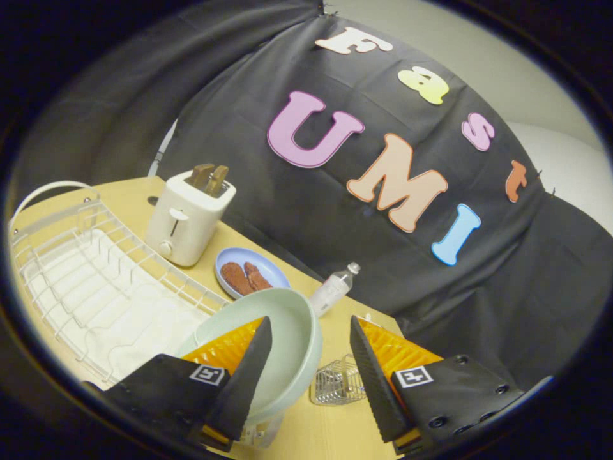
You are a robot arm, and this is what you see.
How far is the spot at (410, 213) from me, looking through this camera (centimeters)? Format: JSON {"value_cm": 73.8}
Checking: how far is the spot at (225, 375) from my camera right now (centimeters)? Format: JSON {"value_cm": 6.0}
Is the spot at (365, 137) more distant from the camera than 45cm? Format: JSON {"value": true}
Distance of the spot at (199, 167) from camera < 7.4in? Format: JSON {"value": false}
